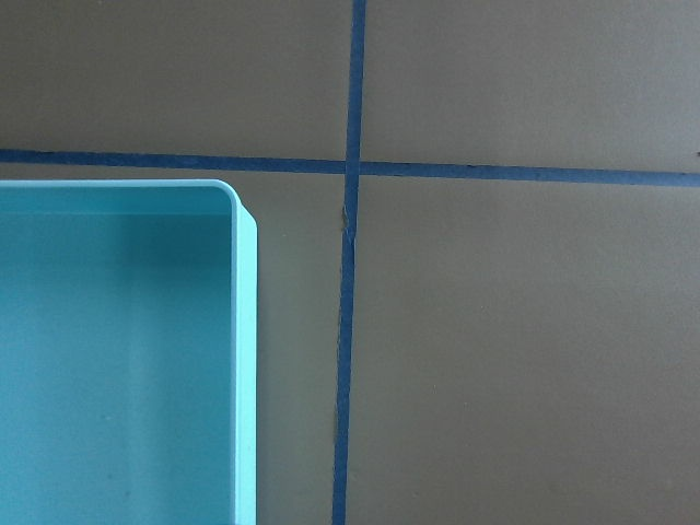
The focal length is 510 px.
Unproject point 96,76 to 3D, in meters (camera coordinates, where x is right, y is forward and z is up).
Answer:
(-0.194, 0.385, 0.141)

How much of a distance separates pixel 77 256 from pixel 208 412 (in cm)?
15.4

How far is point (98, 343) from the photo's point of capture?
1.247ft

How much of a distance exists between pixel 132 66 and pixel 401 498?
15.29 inches

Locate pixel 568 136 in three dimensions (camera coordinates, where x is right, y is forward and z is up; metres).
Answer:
(0.166, 0.387, 0.095)

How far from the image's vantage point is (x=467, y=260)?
38.6cm

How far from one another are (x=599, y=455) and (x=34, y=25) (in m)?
0.544

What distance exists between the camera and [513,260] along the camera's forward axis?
38.6cm

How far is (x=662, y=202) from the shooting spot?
15.23 inches

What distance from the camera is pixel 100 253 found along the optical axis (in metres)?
0.380

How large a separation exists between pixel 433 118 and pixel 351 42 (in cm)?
8.6

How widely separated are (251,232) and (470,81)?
0.664 feet

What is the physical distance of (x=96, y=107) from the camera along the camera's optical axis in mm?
385

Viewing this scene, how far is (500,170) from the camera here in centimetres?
38.6

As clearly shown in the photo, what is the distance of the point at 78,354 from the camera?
380 millimetres

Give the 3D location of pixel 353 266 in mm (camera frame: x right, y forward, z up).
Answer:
(2, 386, -4)

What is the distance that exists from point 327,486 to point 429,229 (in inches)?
8.30

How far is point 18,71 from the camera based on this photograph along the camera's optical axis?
38.4cm
